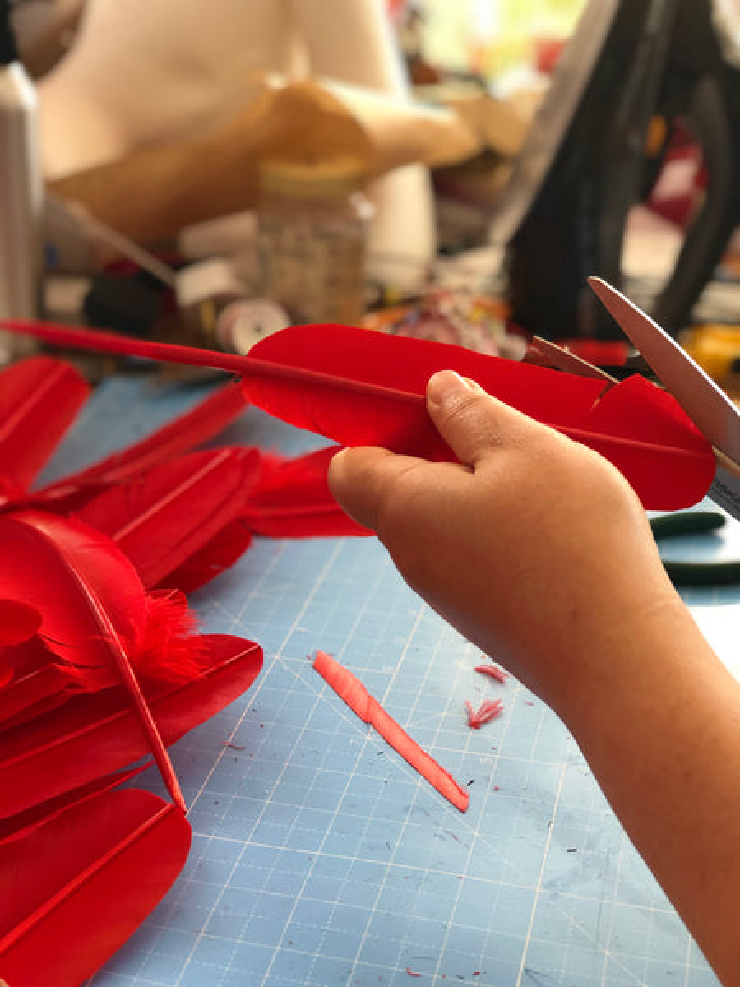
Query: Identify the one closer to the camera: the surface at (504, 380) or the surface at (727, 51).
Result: The surface at (504, 380), I think.
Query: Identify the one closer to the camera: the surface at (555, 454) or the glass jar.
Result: The surface at (555, 454), I think.
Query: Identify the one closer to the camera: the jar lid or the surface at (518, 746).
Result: The surface at (518, 746), I think.
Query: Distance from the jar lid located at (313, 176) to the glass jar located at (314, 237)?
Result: It comes to 3.9 centimetres.
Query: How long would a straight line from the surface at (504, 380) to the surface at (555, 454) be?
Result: Looks like 6.1 centimetres.
